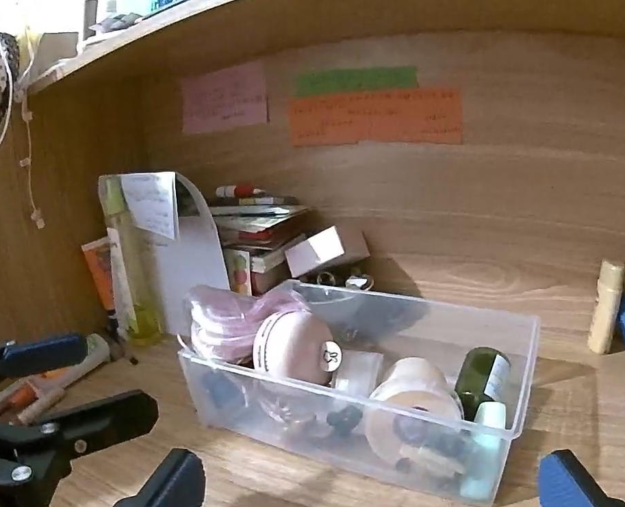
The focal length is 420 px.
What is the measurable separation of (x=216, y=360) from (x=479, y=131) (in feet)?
1.142

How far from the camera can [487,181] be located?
0.432 m

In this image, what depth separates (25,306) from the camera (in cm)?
44.6

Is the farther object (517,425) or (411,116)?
(411,116)

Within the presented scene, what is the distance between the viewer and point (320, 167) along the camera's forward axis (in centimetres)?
51.9

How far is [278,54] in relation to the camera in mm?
499

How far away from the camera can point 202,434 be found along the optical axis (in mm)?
336

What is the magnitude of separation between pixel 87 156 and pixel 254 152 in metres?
0.242

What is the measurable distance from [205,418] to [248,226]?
0.206 m

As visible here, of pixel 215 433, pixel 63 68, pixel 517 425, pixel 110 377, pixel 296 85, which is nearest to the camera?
pixel 517 425

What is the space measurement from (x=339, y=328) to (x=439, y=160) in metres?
0.216

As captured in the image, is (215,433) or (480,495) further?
(215,433)

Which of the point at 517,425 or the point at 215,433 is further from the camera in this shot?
the point at 215,433

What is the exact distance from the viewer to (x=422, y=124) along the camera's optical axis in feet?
1.470

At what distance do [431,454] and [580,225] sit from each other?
0.315 meters

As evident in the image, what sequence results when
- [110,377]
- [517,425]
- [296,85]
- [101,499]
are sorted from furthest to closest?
[296,85]
[110,377]
[101,499]
[517,425]

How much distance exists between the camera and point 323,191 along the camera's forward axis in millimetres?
527

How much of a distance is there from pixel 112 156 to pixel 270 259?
31.4 centimetres

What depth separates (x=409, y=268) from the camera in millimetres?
502

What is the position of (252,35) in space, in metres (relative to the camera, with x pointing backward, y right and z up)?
(-0.404, -0.069, 0.233)

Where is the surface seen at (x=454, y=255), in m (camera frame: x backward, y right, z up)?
(-0.472, 0.163, 0.001)

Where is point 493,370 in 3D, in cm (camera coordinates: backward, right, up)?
(-29.1, 13.7, -8.6)

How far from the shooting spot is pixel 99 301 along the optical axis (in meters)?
0.557
